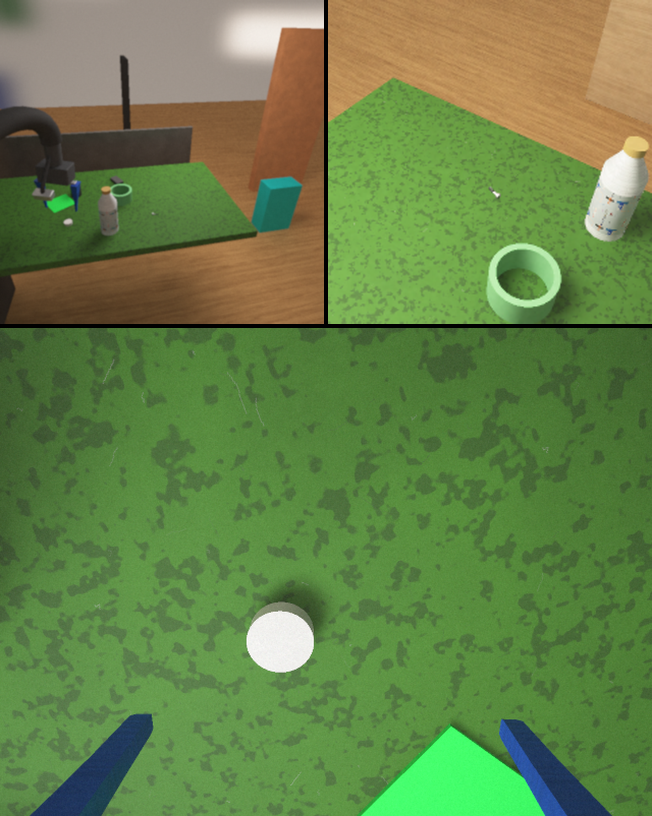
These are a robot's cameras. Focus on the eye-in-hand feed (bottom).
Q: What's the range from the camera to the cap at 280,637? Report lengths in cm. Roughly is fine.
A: Roughly 17 cm from the viewpoint.
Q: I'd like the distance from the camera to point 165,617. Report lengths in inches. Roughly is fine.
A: About 7 in from the camera.
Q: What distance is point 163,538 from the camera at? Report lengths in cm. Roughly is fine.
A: 17 cm or so.
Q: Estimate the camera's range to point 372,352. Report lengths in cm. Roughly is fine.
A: Maybe 15 cm.
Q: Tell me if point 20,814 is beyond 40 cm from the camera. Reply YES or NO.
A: NO.
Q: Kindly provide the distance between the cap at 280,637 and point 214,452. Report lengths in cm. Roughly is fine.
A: They're about 8 cm apart.
